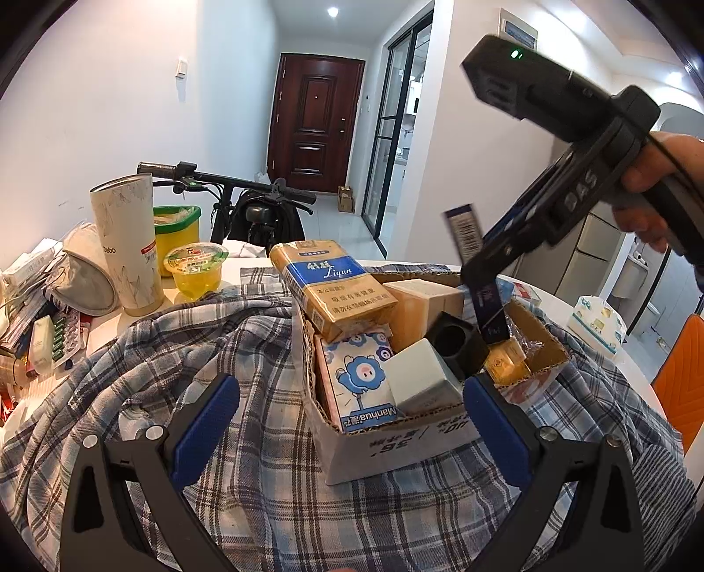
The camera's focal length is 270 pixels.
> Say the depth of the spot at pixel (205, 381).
20.5 cm
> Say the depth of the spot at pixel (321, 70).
275.8 cm
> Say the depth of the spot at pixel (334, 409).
13.5 cm
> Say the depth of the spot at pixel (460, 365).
14.2 cm
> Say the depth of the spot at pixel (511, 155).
128.5 cm
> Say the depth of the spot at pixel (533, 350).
20.1 cm
